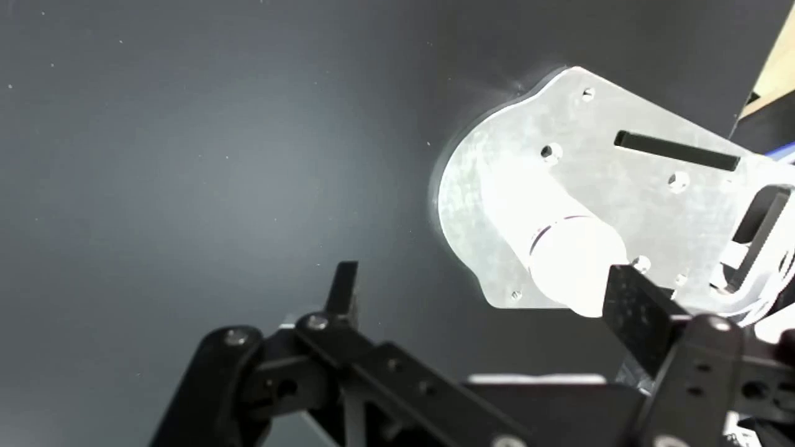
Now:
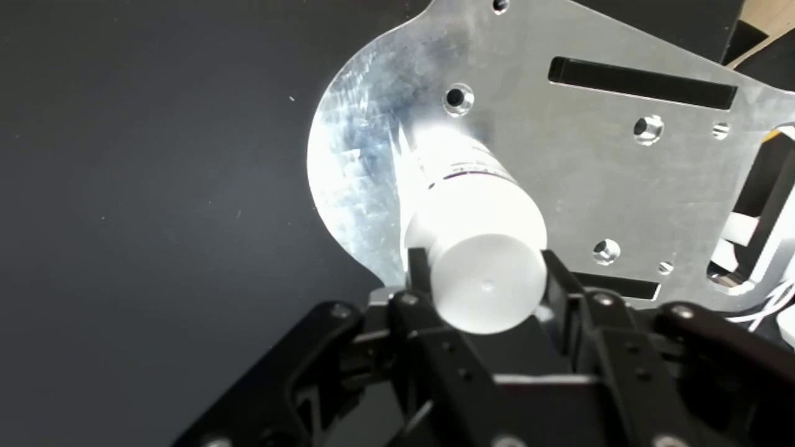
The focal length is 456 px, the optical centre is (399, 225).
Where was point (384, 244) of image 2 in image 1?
[483, 251]
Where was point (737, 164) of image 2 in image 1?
[737, 209]
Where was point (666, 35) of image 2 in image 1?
[694, 116]
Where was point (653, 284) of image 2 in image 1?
[671, 290]
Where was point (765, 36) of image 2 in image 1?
[756, 96]
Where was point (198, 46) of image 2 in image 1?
[369, 104]
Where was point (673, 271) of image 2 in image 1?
[686, 282]
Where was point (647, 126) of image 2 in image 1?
[677, 180]
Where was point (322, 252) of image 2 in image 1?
[430, 254]
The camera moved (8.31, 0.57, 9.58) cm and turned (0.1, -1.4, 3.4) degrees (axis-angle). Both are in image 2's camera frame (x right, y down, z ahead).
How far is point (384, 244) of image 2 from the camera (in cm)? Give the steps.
Same point in image 1: (483, 251)
Lens distortion: small
Corrected for the turn = (483, 251) rotated by (-0.1, 1.4, -3.4) degrees = (496, 247)
Disparity in x = 496 - 384 = 112 px
Pixels from centre = 496 - 399 = 97 px
Depth = (focal length × move right - pixels from centre × move ahead) / disparity = (456 × 8.31 - 97 × 9.58) / 112 = (3789.36 - 929.26) / 112 = 2860.1 / 112 = 25.5 cm
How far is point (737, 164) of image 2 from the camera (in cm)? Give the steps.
Same point in image 1: (737, 209)
Lens distortion: small
Corrected for the turn = (737, 209) rotated by (-0.1, 1.4, -3.4) degrees = (753, 189)
Disparity in y = 189 - 164 = 25 px
Pixels from centre = 189 - 225 = -36 px
Depth = (focal length × move down - pixels from centre × move ahead) / disparity = (456 × 0.57 - (-36) × 9.58) / 25 = (259.92 - (-344.88)) / 25 = 604.8 / 25 = 24.2 cm
